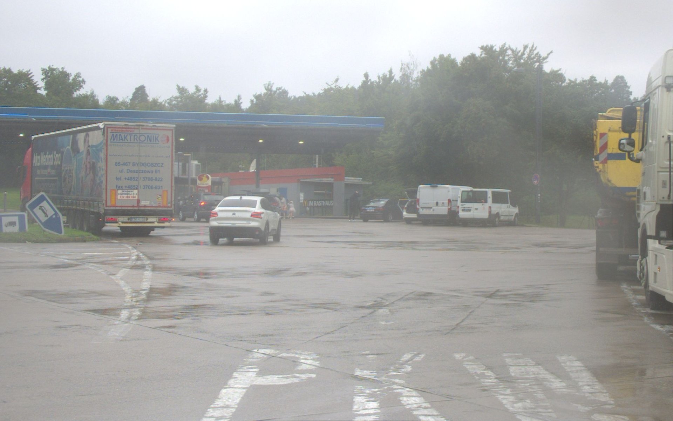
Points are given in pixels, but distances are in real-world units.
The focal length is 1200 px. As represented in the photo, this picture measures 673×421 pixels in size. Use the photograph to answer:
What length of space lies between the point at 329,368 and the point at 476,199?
52.5 metres

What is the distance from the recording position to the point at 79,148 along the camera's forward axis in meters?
47.3

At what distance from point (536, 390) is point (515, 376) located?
965mm

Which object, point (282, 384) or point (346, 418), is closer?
point (346, 418)

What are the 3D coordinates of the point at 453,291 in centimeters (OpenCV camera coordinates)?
(187, 133, 1893)

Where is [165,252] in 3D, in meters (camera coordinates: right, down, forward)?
(-5.96, 1.61, 42.47)

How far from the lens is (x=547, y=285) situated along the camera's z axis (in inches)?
828

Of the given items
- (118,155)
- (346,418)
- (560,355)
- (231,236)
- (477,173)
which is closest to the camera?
(346,418)

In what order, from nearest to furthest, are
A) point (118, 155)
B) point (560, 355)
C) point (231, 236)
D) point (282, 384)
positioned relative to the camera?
point (282, 384) < point (560, 355) < point (231, 236) < point (118, 155)

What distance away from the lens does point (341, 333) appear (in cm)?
1283

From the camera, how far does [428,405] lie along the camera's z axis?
856cm

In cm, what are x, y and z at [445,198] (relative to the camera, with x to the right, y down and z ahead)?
(596, -41, 6421)

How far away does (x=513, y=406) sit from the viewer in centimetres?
868

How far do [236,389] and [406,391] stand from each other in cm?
129

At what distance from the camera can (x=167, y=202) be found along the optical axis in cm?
4251

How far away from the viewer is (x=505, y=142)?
69852 millimetres

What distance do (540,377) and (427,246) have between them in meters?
24.8

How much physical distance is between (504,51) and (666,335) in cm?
6398

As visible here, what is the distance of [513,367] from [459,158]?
65.5m

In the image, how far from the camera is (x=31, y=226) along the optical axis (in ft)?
124

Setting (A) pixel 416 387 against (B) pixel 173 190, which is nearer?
(A) pixel 416 387

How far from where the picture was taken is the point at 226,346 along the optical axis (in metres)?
11.5

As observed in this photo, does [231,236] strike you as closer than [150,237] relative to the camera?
Yes
